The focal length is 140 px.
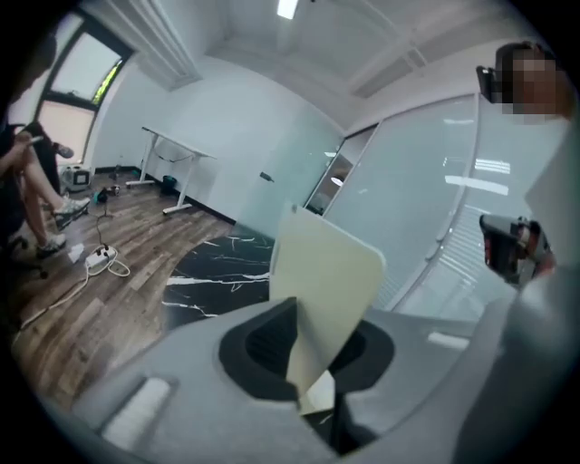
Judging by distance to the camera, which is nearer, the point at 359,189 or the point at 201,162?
the point at 359,189

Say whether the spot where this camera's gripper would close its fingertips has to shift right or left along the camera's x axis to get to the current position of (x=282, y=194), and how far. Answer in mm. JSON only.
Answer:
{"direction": "left", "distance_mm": 199}

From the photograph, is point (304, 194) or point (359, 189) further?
point (304, 194)

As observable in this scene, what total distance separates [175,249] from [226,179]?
128.1cm

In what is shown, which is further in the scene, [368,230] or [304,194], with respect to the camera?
[304,194]

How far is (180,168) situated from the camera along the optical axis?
1.69m

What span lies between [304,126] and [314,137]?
0.688ft

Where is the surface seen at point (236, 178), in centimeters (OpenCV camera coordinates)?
(-88.9, -79.6, 190.5)

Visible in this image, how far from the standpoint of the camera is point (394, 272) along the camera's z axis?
1.836 ft

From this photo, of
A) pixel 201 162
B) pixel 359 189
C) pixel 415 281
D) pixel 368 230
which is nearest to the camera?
pixel 415 281

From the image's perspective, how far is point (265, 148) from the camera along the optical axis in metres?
1.82

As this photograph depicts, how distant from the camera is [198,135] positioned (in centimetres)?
156.2

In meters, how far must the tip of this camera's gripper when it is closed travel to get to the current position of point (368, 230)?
0.86

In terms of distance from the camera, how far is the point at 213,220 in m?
1.90

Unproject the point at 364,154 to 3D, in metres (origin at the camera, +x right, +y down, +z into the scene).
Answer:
(0.736, -0.814, 1.245)

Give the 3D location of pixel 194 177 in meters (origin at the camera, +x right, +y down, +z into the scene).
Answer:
(-1.561, -0.847, 1.771)

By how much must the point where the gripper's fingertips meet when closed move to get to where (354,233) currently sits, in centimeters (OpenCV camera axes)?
(41.8, -4.0, 82.2)

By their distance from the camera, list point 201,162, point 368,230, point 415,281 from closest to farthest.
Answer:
point 415,281
point 368,230
point 201,162

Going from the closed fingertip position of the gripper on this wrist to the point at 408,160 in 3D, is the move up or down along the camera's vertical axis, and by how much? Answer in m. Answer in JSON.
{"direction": "up", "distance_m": 0.540}

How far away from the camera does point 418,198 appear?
1.921ft

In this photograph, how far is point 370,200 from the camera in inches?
36.52

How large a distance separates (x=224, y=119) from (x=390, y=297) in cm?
267.5

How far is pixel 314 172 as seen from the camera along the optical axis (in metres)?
2.03

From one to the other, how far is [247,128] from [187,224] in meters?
1.58

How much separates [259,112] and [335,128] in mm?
1200

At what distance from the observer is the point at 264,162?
1.89 metres

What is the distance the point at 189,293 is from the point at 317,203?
2.24m
